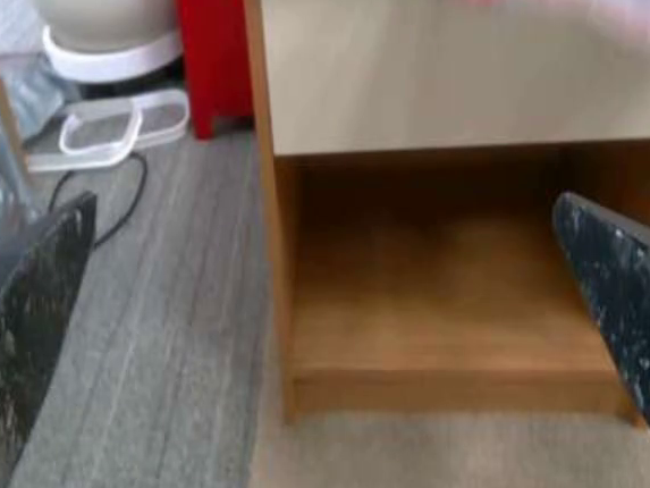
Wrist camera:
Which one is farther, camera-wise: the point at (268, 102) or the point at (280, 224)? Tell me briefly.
The point at (280, 224).
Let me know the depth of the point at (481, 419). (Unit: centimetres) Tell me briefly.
Estimated at 64.1 centimetres.
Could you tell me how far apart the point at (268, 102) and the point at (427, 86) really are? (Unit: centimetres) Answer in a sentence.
It's about 12.7 centimetres.
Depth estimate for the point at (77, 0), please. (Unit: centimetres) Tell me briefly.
98.3 centimetres or so.
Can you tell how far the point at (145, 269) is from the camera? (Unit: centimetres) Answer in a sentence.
I'd estimate 80.6 centimetres.
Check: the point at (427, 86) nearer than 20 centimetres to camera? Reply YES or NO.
NO.
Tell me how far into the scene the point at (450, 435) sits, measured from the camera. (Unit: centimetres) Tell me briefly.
Approximately 63.0 centimetres.
